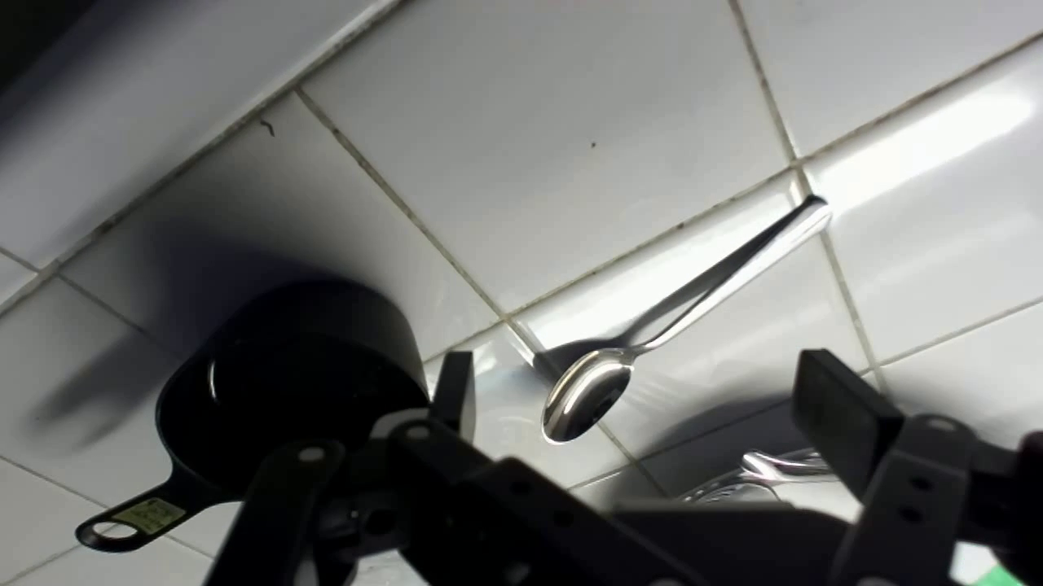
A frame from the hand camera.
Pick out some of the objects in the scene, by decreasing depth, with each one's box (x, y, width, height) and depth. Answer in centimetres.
1. shiny metal utensil: [741, 450, 91, 35], 26.4 cm
2. metal spoon: [543, 195, 289, 248], 23.6 cm
3. black measuring cup: [76, 282, 352, 270], 22.9 cm

